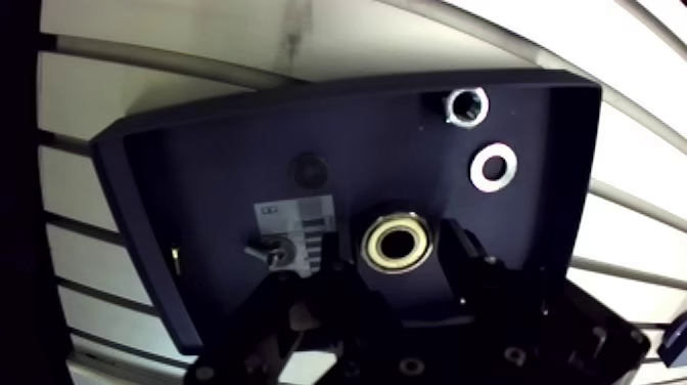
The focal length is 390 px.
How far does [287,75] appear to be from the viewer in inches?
6.10

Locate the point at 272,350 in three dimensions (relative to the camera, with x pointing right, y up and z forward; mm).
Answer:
(-16, -45, 108)

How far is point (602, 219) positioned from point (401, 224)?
13.6 cm

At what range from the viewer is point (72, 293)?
211 millimetres

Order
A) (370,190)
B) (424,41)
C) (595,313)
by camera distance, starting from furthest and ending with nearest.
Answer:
(370,190) > (424,41) > (595,313)

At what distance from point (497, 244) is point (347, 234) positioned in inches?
3.17

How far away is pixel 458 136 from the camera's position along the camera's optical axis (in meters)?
0.163

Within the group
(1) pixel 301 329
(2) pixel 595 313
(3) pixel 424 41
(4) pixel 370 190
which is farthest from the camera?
(4) pixel 370 190

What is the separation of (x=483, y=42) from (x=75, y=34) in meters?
0.181

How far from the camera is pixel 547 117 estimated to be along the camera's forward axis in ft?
0.517

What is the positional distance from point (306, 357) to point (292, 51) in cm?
18.5

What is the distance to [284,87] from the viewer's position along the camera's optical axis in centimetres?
16.0

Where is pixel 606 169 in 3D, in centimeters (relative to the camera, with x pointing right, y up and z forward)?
(15.6, 1.5, 18.0)

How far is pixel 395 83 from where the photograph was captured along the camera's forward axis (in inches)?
5.45

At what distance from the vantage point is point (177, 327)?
0.180 metres

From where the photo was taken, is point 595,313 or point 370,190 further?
point 370,190

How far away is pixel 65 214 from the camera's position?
18.2cm

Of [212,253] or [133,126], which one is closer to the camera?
[133,126]

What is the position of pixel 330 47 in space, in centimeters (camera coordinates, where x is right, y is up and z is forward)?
(0.1, 6.0, 15.0)

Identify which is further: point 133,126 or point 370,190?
point 370,190

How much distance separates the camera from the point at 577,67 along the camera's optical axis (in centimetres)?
15.5

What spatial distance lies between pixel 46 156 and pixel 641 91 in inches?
12.64

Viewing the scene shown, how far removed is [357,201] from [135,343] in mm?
184
